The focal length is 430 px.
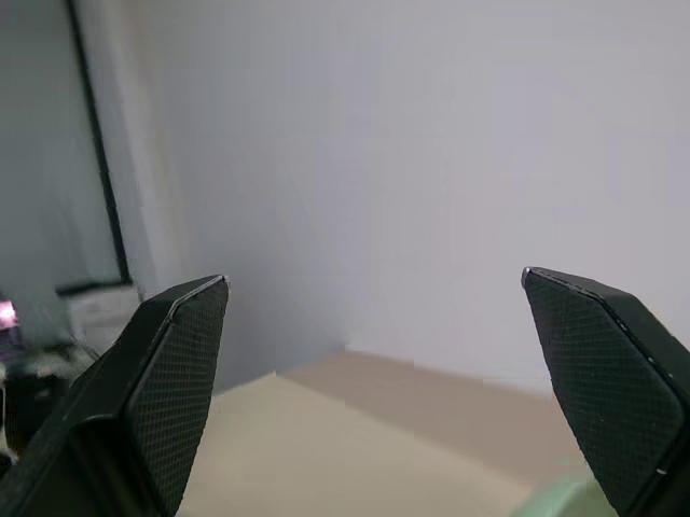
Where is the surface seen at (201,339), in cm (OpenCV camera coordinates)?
(-2.7, 1.6, 8.2)

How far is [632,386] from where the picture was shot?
0.216 feet

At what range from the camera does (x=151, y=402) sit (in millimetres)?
63

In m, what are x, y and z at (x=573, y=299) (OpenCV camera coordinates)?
(0.046, 0.009, 0.082)

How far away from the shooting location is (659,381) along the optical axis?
0.199 feet

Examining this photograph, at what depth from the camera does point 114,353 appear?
6.6 centimetres

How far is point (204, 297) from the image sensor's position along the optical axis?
84 mm

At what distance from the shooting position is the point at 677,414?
5.8 cm

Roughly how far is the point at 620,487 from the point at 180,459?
7.5 cm

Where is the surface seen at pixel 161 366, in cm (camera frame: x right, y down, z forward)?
(-2.8, 1.7, 6.6)

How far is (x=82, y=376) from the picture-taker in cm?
6.2

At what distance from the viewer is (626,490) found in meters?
0.068

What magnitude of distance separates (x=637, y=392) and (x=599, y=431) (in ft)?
0.046

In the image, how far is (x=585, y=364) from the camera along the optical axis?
0.256 ft
